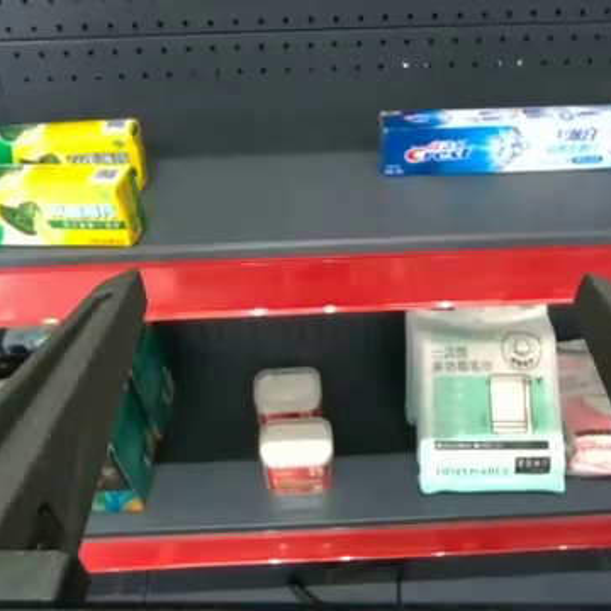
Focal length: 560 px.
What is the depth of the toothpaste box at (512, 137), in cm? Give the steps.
Real size ≈ 4.7 cm
Edge pixels: (512, 109), (514, 172)
Size in pixels = √((514 − 512)² + (172 − 109)²) = 63 px
Depth = focal length × real size ÷ size in pixels = 560 × 4.7 ÷ 63 = 41.8 cm
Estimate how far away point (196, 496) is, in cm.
69.4
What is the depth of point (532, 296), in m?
0.380
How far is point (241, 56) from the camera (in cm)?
58.8
